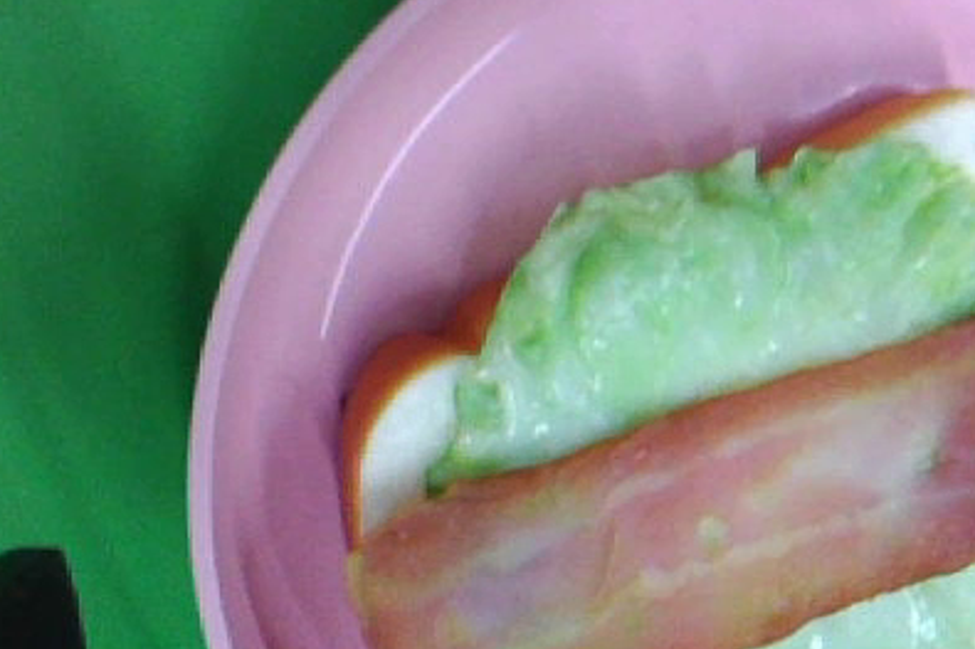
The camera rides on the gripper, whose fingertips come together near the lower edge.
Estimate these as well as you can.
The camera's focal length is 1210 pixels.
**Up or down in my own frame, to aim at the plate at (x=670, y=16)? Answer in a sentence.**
To aim directly at the plate, the end effector must shift, in its own camera frame, up.

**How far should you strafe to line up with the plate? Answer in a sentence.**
I need to move sideways to line up with the plate, and the move is 1.9 centimeters right.

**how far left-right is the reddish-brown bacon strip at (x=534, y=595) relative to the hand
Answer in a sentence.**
The lateral move that lines the hand up with the reddish-brown bacon strip is 0.5 centimeters left.

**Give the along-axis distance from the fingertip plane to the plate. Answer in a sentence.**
Counting only the direction the gripper points, the plate is ahead of the jaw tips by 11.8 centimeters.

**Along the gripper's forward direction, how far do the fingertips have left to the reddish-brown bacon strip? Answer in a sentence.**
To be level with the reddish-brown bacon strip, the gripper must still advance 7.0 centimeters.

